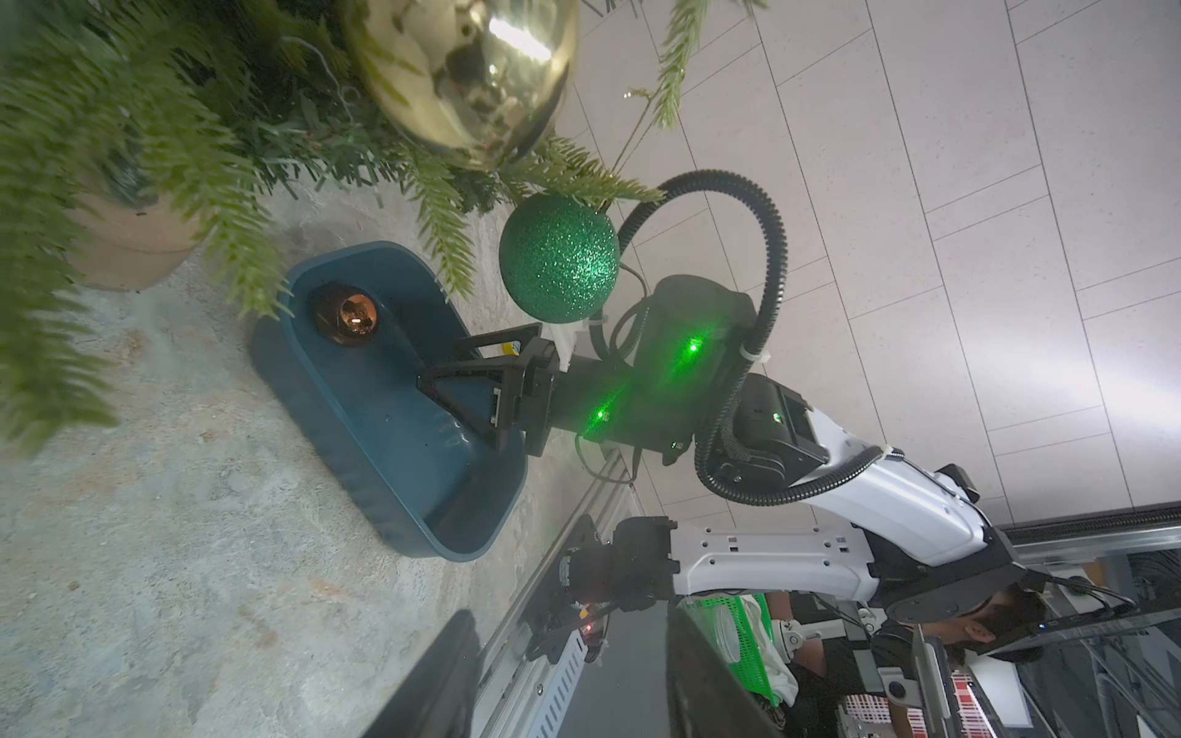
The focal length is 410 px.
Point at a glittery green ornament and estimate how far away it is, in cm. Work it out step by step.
Location: (560, 242)
Edge pixels: (499, 258), (618, 258)
Span in the image = 618 - 499 = 119 px
Real span ~ 5.3 cm
Distance = focal length * real span / span in the image = 410 * 5.3 / 119 = 18.3 cm
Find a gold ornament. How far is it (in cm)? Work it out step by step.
Location: (461, 65)
Edge pixels: (367, 85), (564, 85)
Span in the image = 564 - 367 = 197 px
Real span ~ 4.7 cm
Distance = focal length * real span / span in the image = 410 * 4.7 / 197 = 9.8 cm
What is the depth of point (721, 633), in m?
0.701
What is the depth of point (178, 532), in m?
0.231
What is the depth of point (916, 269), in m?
0.582
